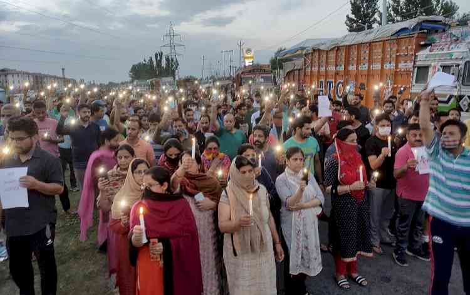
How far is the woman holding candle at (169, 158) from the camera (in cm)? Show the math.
Edges: (176, 138), (166, 168)
Actual span ≈ 34.7 cm
Span in pixels = √((176 − 166)² + (168 − 138)²) = 32 px
Focal length ≈ 320 px
Distance from the camera = focal length × actual span ÷ span in pixels = 320 × 34.7 ÷ 32 = 347.0 cm
